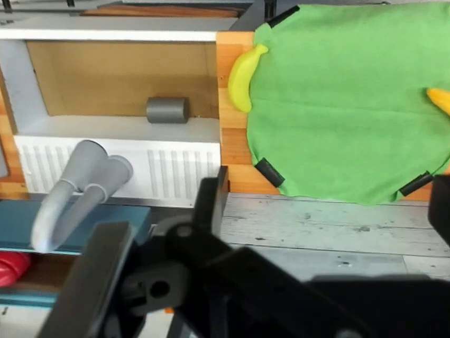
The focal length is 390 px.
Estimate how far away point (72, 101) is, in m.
0.688
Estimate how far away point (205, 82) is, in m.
0.643
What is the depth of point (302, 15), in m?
0.498
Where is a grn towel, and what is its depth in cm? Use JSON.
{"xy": [349, 132], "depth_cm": 53.2}
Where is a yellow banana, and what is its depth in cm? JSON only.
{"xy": [246, 63], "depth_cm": 48.3}
